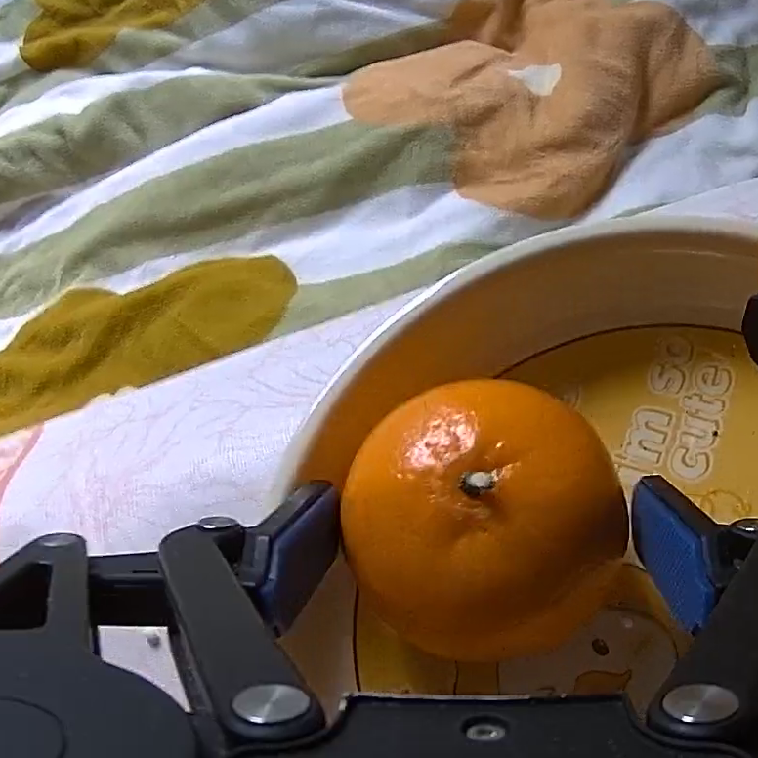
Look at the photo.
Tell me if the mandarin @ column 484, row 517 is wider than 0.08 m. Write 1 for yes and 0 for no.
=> 0
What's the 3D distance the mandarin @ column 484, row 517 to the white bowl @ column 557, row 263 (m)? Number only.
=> 0.082
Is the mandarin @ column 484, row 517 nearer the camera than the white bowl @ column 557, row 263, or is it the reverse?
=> mandarin
